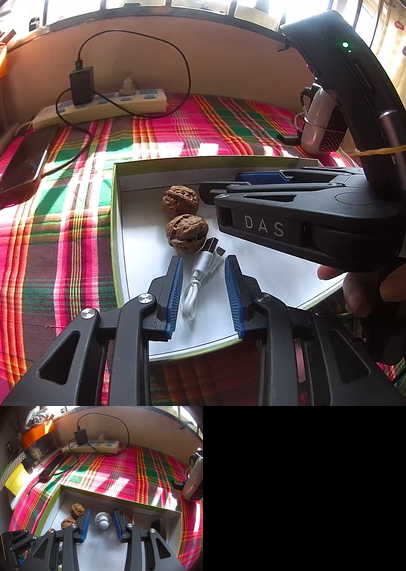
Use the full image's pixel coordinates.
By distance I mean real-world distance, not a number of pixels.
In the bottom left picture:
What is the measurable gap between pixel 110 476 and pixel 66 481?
0.117 m

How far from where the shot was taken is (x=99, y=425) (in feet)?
0.877

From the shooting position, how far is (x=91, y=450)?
26.7cm

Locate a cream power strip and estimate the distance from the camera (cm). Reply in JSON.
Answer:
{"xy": [84, 450], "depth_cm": 27.2}

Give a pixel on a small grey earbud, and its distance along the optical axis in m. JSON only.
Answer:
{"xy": [103, 521], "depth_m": 0.102}

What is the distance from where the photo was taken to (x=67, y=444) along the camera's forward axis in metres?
0.401

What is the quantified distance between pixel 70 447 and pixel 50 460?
135mm

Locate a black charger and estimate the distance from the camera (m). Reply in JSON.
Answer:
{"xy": [81, 436], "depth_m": 0.250}

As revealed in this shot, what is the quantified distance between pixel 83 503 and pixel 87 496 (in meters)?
0.020

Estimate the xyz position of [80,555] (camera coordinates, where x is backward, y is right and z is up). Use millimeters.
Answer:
(-96, -34, -109)

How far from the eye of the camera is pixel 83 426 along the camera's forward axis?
28.7 centimetres

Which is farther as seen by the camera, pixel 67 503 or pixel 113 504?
pixel 67 503

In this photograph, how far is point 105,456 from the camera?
24.5cm

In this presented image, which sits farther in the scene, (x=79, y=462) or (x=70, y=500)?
(x=79, y=462)

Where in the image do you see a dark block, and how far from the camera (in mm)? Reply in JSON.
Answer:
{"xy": [159, 526], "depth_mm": 84}

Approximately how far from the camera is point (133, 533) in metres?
0.066

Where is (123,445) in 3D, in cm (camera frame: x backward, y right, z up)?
(-28.9, 9.9, 20.0)

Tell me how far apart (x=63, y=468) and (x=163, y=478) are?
318 millimetres

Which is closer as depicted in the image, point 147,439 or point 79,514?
point 79,514

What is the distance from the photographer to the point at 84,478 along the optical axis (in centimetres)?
19.3

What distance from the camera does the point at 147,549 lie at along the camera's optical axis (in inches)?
2.00
